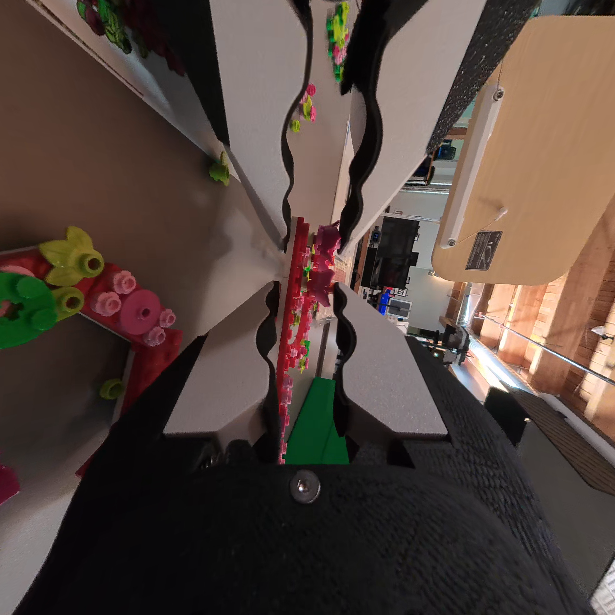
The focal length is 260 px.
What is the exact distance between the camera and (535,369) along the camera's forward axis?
12.526ft

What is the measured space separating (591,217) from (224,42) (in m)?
0.582

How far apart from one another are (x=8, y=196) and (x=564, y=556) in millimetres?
648

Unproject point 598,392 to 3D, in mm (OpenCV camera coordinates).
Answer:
(2995, 871, 2653)

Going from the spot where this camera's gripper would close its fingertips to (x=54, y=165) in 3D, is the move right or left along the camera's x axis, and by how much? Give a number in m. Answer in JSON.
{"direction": "left", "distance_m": 0.070}

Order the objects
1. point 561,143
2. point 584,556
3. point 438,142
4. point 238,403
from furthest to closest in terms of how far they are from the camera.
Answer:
point 561,143
point 584,556
point 438,142
point 238,403

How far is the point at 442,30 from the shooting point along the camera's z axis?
6.9cm

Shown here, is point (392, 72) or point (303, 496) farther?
point (392, 72)

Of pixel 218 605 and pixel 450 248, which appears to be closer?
pixel 218 605

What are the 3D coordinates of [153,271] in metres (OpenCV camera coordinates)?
(-0.064, -0.015, 0.107)

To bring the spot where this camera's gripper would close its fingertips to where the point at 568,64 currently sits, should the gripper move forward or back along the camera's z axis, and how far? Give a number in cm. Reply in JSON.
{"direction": "forward", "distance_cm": 16.9}

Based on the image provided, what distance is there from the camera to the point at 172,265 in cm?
11.6

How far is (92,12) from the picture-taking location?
0.072 meters

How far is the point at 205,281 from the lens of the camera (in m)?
0.139

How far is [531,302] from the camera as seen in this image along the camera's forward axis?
183.04 inches

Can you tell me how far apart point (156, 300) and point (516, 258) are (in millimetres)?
553

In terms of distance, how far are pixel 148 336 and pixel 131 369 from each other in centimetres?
1.8

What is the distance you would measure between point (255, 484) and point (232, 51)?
10.6 centimetres

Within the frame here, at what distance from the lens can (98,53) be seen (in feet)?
0.245

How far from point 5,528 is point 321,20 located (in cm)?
32.9

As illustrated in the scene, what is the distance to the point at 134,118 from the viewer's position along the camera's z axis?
0.290 ft

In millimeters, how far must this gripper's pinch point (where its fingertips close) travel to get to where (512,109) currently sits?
422

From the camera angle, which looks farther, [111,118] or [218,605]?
[111,118]

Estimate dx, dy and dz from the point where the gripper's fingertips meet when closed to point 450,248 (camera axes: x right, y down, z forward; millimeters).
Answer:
(237, -85, 275)

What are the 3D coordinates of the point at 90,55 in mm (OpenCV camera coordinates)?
(-62, -72, 74)

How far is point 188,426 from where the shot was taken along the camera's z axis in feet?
0.213

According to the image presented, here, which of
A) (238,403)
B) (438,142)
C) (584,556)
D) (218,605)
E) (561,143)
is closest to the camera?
(218,605)
